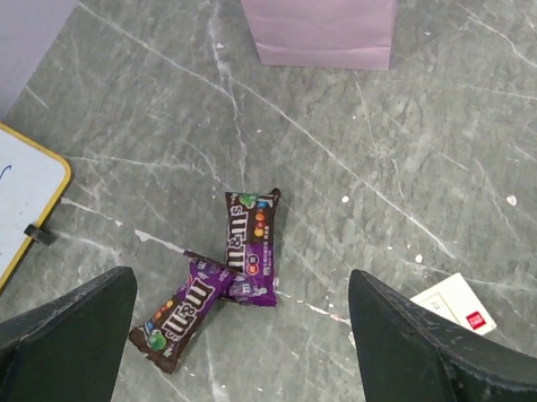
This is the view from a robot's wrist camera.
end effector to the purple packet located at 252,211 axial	22.2 cm.
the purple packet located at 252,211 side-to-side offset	0.9 cm left.
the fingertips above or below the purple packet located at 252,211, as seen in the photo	Below.
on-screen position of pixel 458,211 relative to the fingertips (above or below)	Above.
